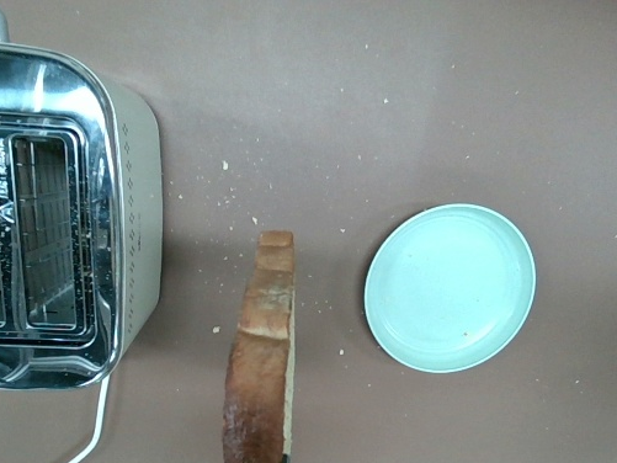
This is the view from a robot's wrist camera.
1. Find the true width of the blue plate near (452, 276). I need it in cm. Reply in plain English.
20cm wide.
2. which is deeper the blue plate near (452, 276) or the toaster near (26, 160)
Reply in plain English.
That would be the blue plate.
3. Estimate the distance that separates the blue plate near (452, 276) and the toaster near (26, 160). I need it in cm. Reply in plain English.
Roughly 44cm.
